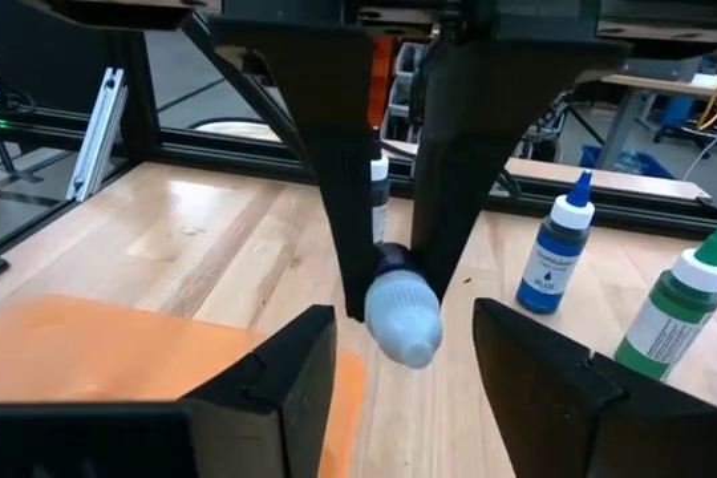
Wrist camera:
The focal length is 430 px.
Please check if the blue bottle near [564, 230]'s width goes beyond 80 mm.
nope
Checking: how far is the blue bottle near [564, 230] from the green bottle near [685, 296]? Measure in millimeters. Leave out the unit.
81
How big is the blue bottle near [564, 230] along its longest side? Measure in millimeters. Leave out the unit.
115
